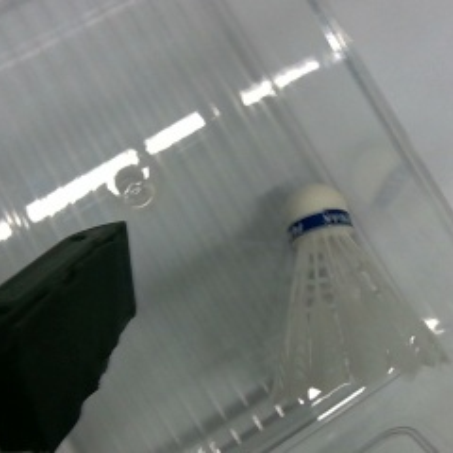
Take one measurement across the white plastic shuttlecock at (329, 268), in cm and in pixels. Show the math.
Real span: about 8.9 cm
Opposite edges: (307, 188), (362, 386)
Span in pixels = sqrt((362 - 307)^2 + (386 - 188)^2) = 205 px
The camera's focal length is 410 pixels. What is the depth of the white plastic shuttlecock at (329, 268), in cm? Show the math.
Distance = focal length * real span / span in pixels = 410 * 8.9 / 205 = 17.8 cm
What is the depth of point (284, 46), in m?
0.187
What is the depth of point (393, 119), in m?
0.190
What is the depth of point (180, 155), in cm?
17.9
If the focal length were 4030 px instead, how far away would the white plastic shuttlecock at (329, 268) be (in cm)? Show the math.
Distance = focal length * real span / span in pixels = 4030 * 8.9 / 205 = 175.0 cm
